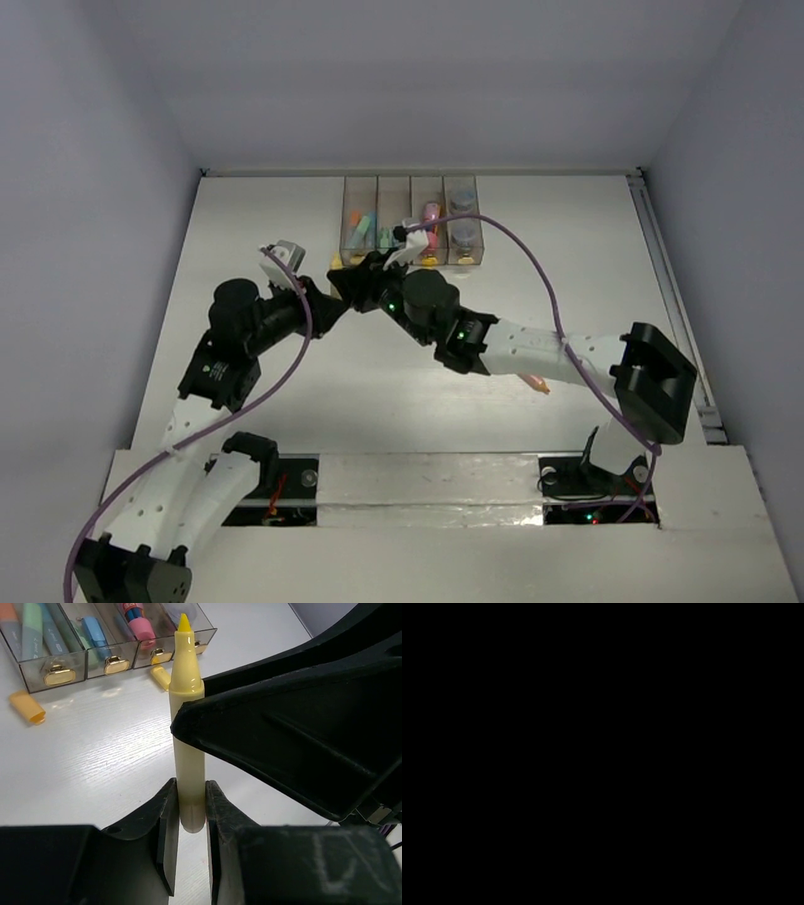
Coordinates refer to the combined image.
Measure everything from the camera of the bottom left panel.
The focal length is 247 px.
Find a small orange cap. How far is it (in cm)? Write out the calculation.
Location: (28, 706)
Opposite edges: (20, 714), (35, 700)
Size in the image = sqrt((35 - 20)**2 + (714 - 700)**2) = 21 px
Real size ~ 2.5 cm
Distance from the camera = focal length * real size / size in the image = 247 * 2.5 / 21 = 29.4 cm
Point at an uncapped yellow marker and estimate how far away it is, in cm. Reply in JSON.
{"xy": [187, 750], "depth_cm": 10.2}
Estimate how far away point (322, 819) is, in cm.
48.1
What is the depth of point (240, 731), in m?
0.090
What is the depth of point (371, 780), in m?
0.091
